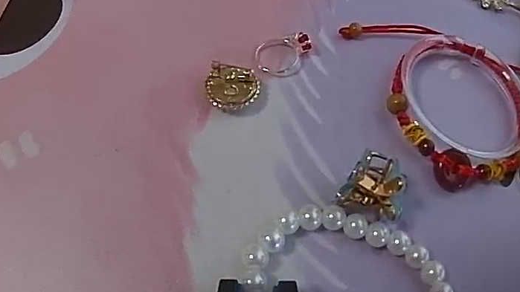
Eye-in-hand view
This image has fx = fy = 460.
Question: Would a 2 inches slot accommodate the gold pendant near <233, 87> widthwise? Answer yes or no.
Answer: yes

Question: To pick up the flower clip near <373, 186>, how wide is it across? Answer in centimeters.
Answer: roughly 1.9 centimeters

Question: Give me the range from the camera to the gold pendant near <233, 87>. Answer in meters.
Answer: Estimated at 0.159 meters.

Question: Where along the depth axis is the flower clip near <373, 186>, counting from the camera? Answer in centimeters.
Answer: Looks like 14.2 centimeters.

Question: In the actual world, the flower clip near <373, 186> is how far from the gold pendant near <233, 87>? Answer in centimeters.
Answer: 5.9 centimeters or so.

